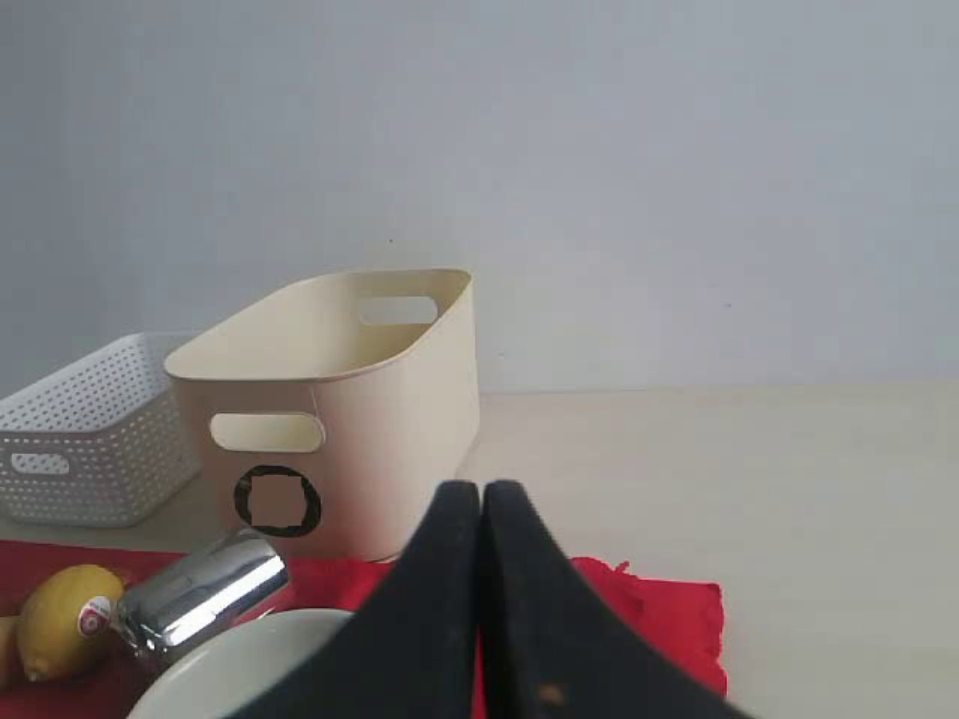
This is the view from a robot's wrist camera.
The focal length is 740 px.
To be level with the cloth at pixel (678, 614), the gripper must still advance 0.21 m.
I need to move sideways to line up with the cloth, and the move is 0.11 m right.
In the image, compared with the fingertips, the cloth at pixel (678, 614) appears lower.
